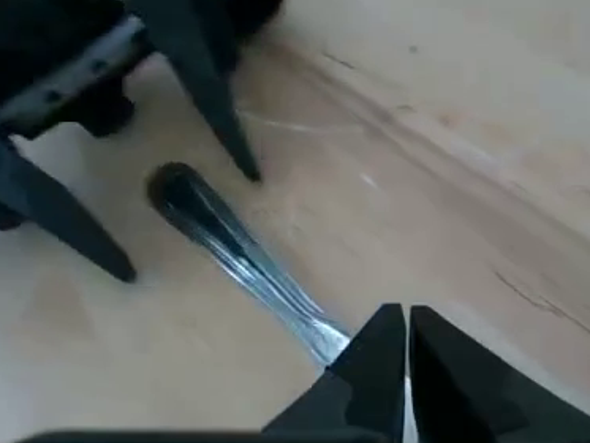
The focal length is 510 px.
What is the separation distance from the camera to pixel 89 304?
7.20 inches

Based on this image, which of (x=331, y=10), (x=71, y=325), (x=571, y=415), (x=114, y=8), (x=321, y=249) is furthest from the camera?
(x=331, y=10)

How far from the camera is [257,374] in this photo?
0.472 ft

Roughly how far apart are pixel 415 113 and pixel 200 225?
8.4 cm

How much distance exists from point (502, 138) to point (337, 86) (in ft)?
0.23

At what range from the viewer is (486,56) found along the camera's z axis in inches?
7.08

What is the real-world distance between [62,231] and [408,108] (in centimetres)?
12.2

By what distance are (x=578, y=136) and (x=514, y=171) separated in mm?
22

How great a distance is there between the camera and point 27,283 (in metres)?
0.20

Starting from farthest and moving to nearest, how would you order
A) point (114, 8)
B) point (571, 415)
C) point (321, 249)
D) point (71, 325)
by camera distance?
point (114, 8) → point (71, 325) → point (321, 249) → point (571, 415)

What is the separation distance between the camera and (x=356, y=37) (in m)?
0.21

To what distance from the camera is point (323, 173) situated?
17.7 cm

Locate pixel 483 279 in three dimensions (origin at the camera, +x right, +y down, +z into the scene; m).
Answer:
(0.051, 0.016, 0.134)

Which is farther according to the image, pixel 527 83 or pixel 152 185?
pixel 152 185

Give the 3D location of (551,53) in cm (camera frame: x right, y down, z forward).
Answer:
(8.9, -5.9, 17.0)

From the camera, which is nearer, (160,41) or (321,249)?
(321,249)

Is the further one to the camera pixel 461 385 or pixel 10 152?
pixel 10 152

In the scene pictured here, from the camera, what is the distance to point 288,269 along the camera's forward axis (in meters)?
0.16

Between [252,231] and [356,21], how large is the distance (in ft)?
0.35

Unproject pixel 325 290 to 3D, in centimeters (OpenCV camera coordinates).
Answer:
(0.9, 2.0, 15.0)

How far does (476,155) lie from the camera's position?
15.7 cm

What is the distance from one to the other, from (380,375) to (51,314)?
0.15 meters

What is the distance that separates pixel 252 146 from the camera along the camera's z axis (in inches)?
7.77
